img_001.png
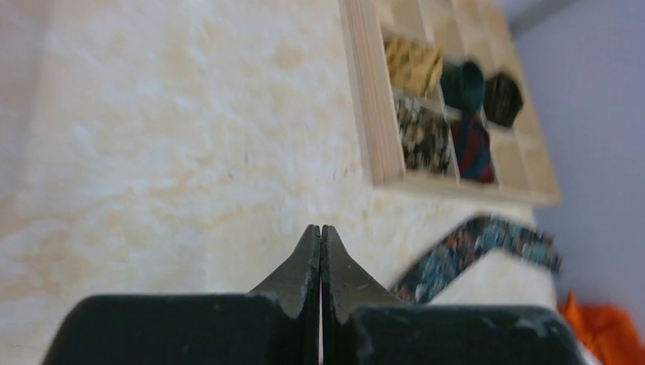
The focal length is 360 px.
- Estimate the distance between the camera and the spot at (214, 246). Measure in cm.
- About 30.1 centimetres
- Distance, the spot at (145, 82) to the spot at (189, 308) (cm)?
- About 32.5 centimetres
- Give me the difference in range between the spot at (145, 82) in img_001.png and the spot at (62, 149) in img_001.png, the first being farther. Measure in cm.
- About 5.2 centimetres
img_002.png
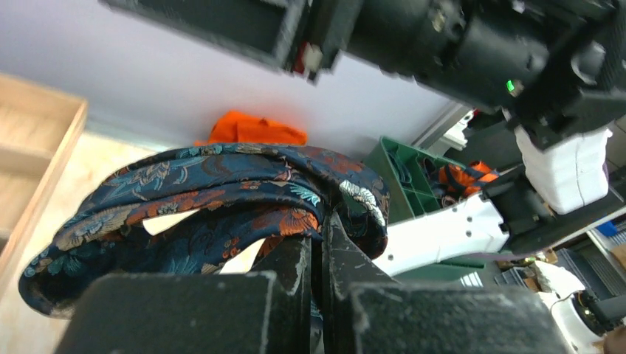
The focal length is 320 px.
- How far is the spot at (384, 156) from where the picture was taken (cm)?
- About 61.8 centimetres
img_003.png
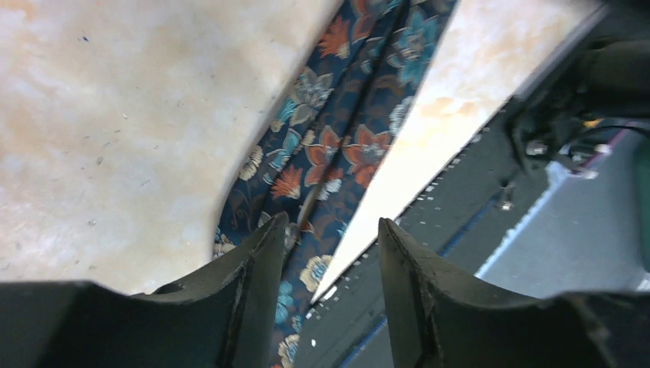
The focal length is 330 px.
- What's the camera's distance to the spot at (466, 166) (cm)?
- About 25.4 centimetres
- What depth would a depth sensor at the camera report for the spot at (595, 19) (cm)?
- About 27.4 centimetres
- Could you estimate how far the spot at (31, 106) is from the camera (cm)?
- About 12.5 centimetres
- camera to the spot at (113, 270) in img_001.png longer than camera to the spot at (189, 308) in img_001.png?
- Yes
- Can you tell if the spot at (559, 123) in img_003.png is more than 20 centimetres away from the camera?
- Yes
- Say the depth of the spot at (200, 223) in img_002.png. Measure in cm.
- About 12.1 centimetres
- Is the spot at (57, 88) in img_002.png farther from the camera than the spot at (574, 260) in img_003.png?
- Yes
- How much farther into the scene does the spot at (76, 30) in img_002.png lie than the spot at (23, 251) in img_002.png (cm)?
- About 8.8 centimetres
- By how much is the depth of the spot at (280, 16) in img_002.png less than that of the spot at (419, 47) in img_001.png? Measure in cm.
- 36.5 centimetres
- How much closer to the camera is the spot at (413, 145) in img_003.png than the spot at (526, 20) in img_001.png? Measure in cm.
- 57.7 centimetres
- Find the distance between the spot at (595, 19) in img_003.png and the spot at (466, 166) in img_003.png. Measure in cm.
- About 17.3 centimetres
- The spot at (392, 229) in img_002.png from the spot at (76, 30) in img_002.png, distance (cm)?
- About 50.4 centimetres
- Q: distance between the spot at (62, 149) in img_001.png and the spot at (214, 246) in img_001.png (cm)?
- About 13.4 centimetres
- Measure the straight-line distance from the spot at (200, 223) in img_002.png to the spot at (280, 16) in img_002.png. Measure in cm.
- About 8.5 centimetres
